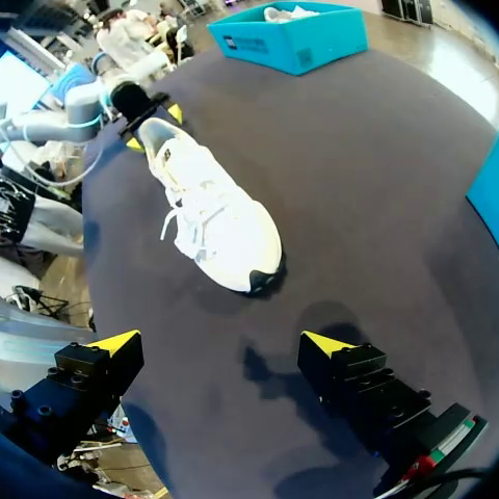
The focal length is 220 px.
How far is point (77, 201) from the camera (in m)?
2.13
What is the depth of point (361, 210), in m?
0.23
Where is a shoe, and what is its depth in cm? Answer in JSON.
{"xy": [226, 231], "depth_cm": 22.0}
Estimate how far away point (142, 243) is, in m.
0.37
